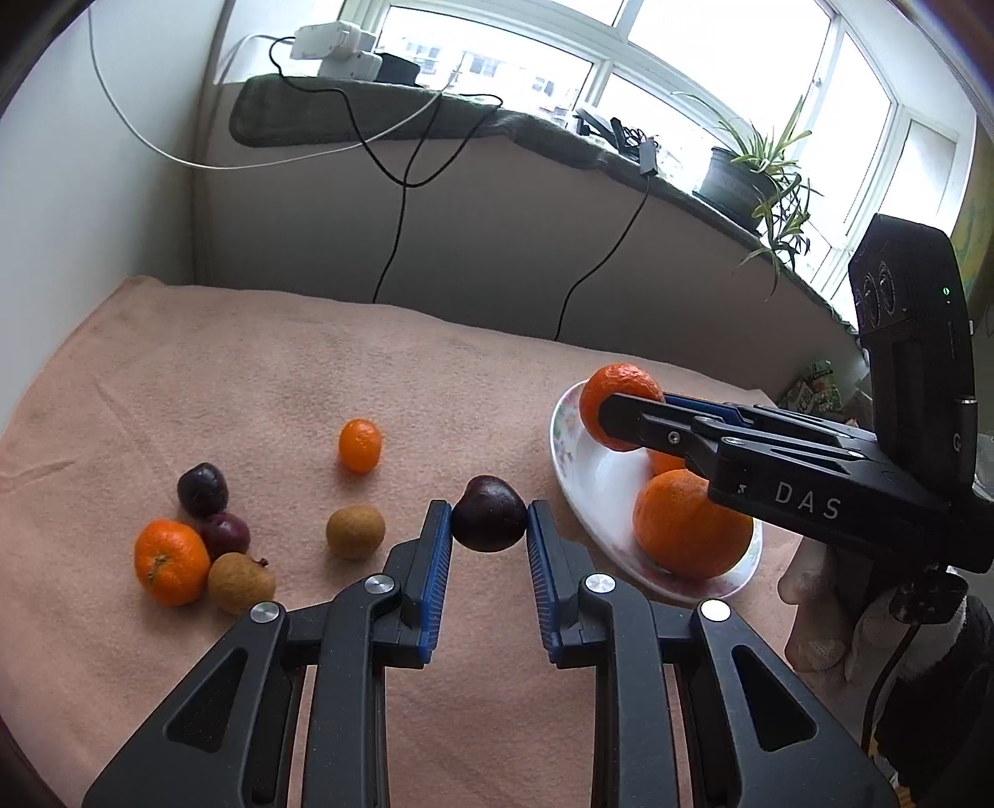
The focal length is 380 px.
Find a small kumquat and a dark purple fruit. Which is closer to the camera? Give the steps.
Small kumquat: pixel (359, 445), depth ≈ 18.6 cm
Dark purple fruit: pixel (489, 514), depth ≈ 11.3 cm
Depths: 11.3 < 18.6
Closer to the camera: dark purple fruit
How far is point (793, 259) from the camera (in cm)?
34.1
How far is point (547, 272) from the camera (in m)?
0.447
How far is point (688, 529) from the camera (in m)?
0.163
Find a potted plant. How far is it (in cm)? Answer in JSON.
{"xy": [743, 178], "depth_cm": 41.8}
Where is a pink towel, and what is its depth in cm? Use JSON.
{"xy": [280, 373], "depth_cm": 22.3}
